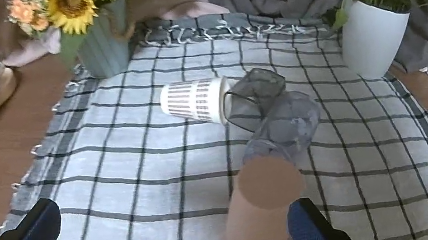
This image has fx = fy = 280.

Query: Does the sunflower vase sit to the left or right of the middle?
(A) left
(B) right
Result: (A) left
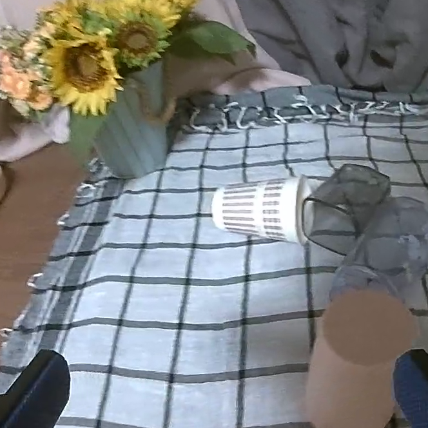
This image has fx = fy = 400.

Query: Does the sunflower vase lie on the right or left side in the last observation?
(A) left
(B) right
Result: (A) left
